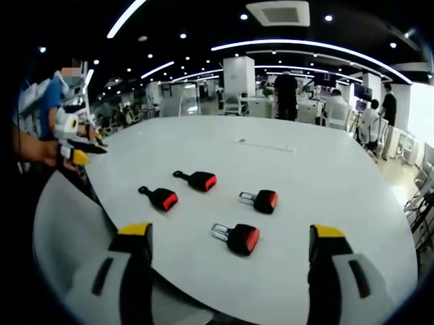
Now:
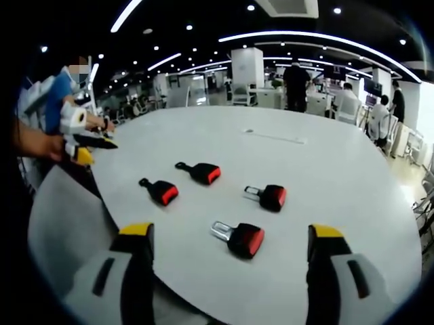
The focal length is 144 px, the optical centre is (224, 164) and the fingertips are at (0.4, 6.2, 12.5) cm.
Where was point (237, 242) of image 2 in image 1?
[235, 241]
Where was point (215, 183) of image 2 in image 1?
[212, 190]
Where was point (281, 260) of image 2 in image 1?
[276, 256]
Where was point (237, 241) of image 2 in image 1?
[235, 240]
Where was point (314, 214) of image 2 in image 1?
[307, 215]
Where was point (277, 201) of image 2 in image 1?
[269, 204]
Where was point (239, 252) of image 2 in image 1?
[237, 250]
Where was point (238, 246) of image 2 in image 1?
[236, 245]
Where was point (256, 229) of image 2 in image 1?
[252, 228]
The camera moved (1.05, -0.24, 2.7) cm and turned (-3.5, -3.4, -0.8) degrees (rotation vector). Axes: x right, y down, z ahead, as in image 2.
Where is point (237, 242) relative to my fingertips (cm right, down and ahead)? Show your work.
Match in image 1: (235, 241)
Lens distortion: large, but it mostly cancels out here
With the camera's turn undone = (235, 241) rotated by (3.5, 3.4, 0.8) degrees = (242, 231)
Disparity in y = 231 - 242 = -11 px
Pixels from centre = 231 - 164 = 67 px
Depth = (focal length * move down - pixels from centre * move ahead) / disparity = (144 * (-0.24) - 67 * 2.7) / (-11) = (-34.56 - 180.9) / (-11) = -215.46 / (-11) = 19.6 cm
Right of the camera ≈ 2.0 cm
Down from the camera ≈ 11.8 cm
From the fingertips = (right, down, depth) - fingertips = (2.0, 11.8, 19.6) - (0.4, 6.2, 12.5) = (1.6, 5.6, 7.1) cm
Between the fingers? no
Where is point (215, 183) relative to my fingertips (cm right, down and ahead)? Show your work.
Match in image 1: (212, 190)
Lens distortion: small
With the camera's turn undone = (212, 190) rotated by (3.5, 3.4, 0.8) degrees = (220, 181)
Disparity in x = 220 - 215 = 5 px, too small to triangulate
Depth by eye ≈ 34.6 cm
Right of the camera = (x - centre x) * depth / focal length = (215 - 224) * 34.6 / 144 = -2.2 cm
Down from the camera = (y - centre y) * depth / focal length = (183 - 164) * 34.6 / 144 = 4.6 cm
From the fingertips = (right, down, depth) - fingertips = (-2.2, 4.6, 34.6) - (0.4, 6.2, 12.5) = (-2.6, -1.6, 22.1) cm
Between the fingers? no
